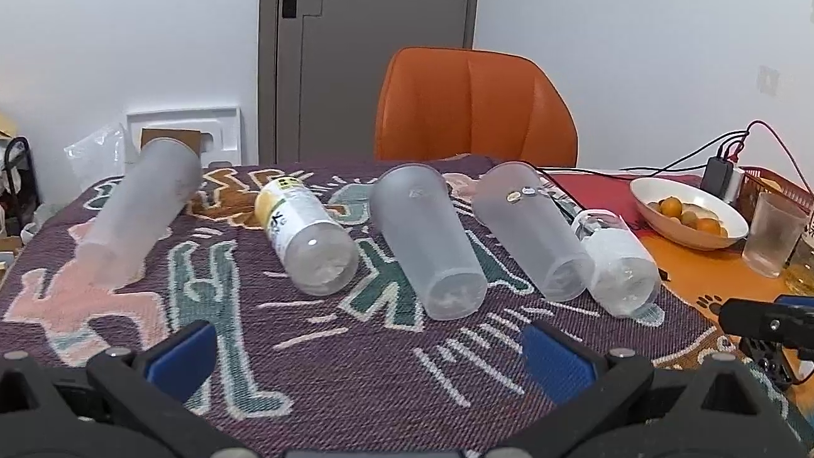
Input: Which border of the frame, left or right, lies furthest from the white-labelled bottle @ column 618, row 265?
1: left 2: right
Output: 1: left
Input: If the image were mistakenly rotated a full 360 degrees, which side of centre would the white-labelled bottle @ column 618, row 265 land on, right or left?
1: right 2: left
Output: 1: right
